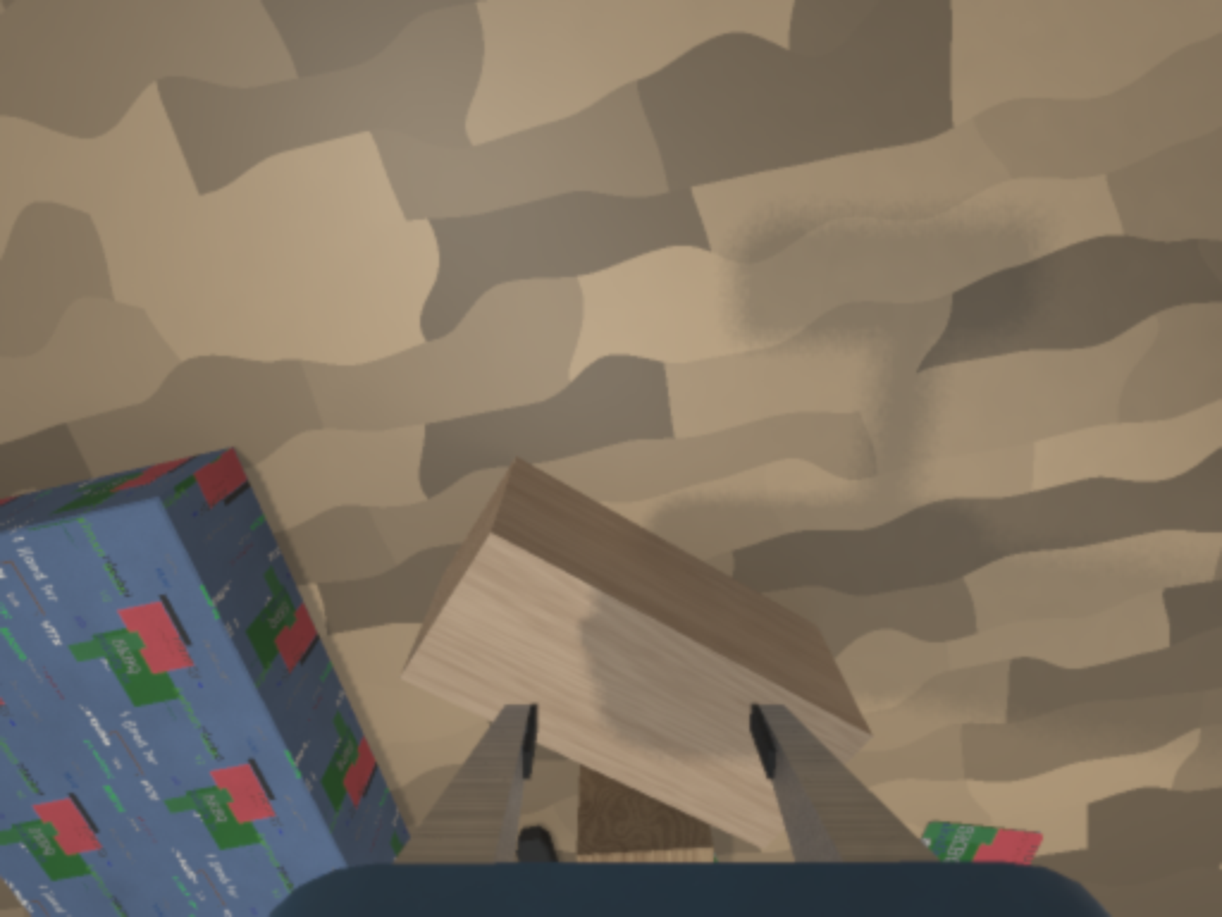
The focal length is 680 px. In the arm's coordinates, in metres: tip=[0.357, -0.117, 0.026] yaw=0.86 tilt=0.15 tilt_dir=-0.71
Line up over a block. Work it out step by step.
Block: at (626, 653)
Going straight down, the gripper lands at: (627, 509)
Gap right in the picture ≈ -0.002 m
Gap up in the picture ≈ -0.019 m
Picture right, in the arm's axes = (cos(yaw), sin(yaw)) = (cos(0.86), sin(0.86)) = (0.652, 0.758)
Picture up, in the arm's axes = (-sin(yaw), cos(yaw)) = (-0.758, 0.652)
Move = gap right × picture right + gap up × picture up = -0.002 × (0.652, 0.758) + (-0.019) × (-0.758, 0.652) = (0.013, -0.014) m
New position = tip + move = (0.357, -0.117) + (0.013, -0.014) = (0.370, -0.131) m
Length of the move = √(0.013² + (-0.014)²) = 0.019 m
Already lined up (within 0.02 m)? 0.019 < 0.02, so yes
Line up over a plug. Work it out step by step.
Plug: at (535, 846)
Going straight down, the gripper lands at: (627, 509)
Gap right in the picture ≈ -0.036 m
Gap up in the picture ≈ -0.153 m
Picture right, in the arm's axes = (cos(yaw), sin(yaw)) = (cos(0.86), sin(0.86)) = (0.652, 0.758)
Picture up, in the arm's axes = (-sin(yaw), cos(yaw)) = (-0.758, 0.652)
Move = gap right × picture right + gap up × picture up = -0.036 × (0.652, 0.758) + (-0.153) × (-0.758, 0.652) = (0.093, -0.127) m
New position = tip + move = (0.357, -0.117) + (0.093, -0.127) = (0.450, -0.244) m
Length of the move = √(0.093² + (-0.127)²) = 0.157 m
Already lined up (within 0.02 m)? 0.157 ≥ 0.02, so no
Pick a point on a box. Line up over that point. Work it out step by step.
Box: at (170, 705)
Going straight down, the gripper lands at: (627, 509)
Gap right in the picture ≈ -0.146 m
Gap up in the picture ≈ -0.051 m
Picture right, in the arm's axes = (cos(yaw), sin(yaw)) = (cos(0.86), sin(0.86)) = (0.652, 0.758)
Picture up, in the arm's axes = (-sin(yaw), cos(yaw)) = (-0.758, 0.652)
Move = gap right × picture right + gap up × picture up = -0.146 × (0.652, 0.758) + (-0.051) × (-0.758, 0.652) = (-0.057, -0.144) m
New position = tip + move = (0.357, -0.117) + (-0.057, -0.144) = (0.300, -0.261) m
Length of the move = √((-0.057)² + (-0.144)²) = 0.155 m
Already lined up (within 0.02 m)? 0.155 ≥ 0.02, so no
